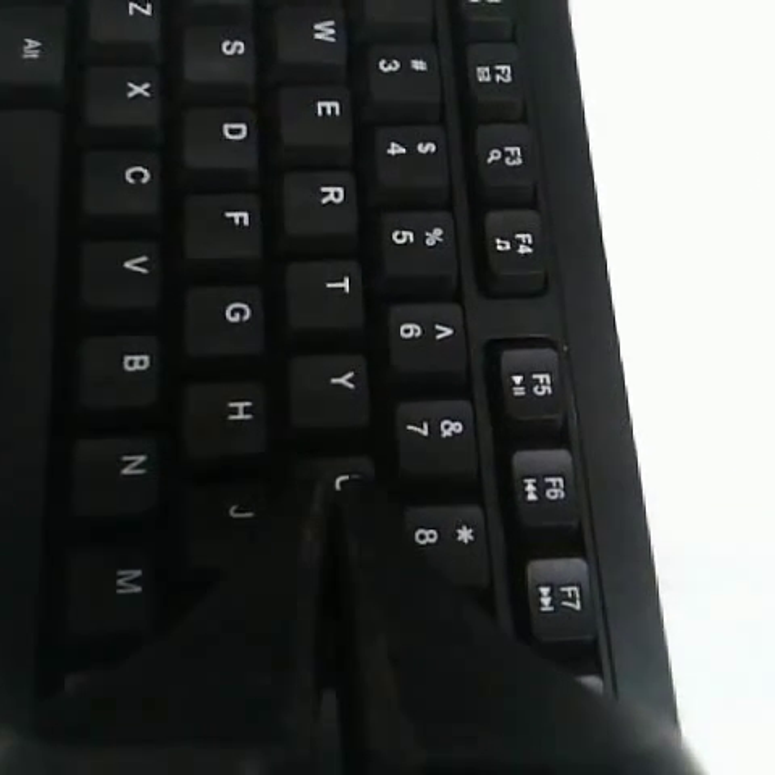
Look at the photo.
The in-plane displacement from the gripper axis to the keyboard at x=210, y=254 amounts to 2.2 centimetres left and 3.9 centimetres up.
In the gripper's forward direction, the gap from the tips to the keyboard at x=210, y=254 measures 4.8 centimetres.
